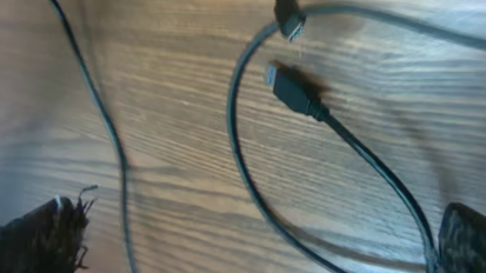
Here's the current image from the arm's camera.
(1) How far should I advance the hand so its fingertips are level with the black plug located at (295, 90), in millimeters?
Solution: 107 millimeters
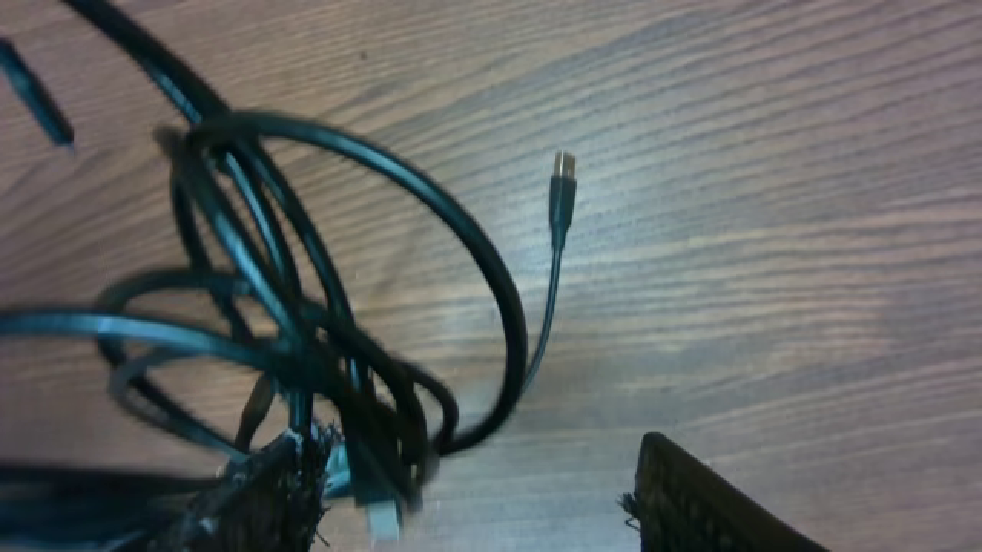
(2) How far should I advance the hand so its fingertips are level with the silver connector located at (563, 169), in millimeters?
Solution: 195 millimeters
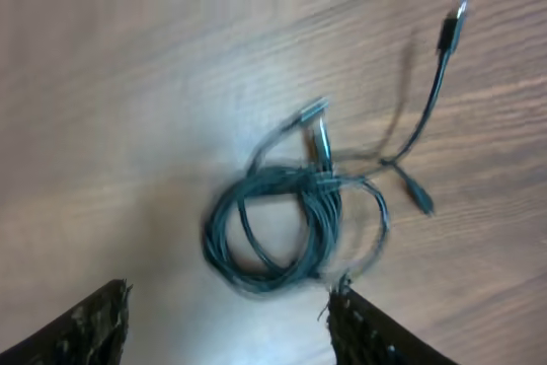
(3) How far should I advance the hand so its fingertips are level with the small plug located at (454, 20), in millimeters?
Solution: 228 millimeters
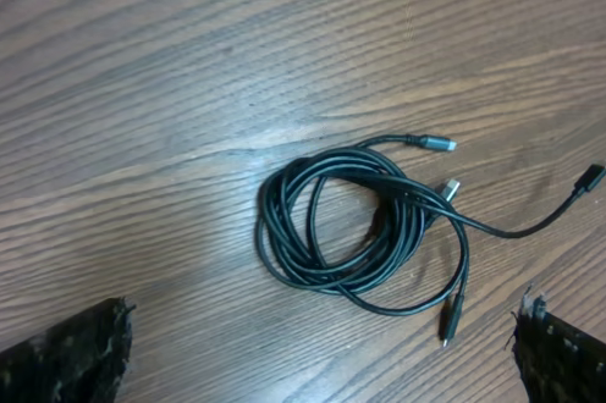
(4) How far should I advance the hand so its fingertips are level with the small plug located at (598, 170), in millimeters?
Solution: 199 millimeters
